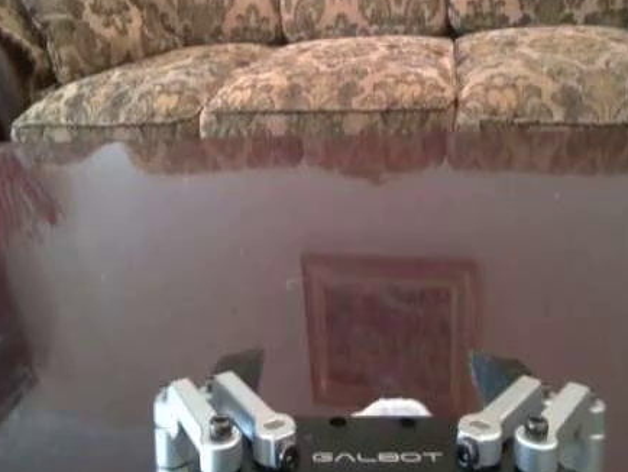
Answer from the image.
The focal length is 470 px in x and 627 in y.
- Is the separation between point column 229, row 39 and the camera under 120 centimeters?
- no
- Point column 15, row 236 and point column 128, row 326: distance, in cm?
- 23.5 centimeters
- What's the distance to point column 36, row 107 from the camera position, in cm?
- 120.1 centimeters
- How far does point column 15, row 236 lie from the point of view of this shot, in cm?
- 50.9 centimeters
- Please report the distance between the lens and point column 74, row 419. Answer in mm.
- 294 millimeters
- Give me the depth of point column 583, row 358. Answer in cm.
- 28.1 centimeters
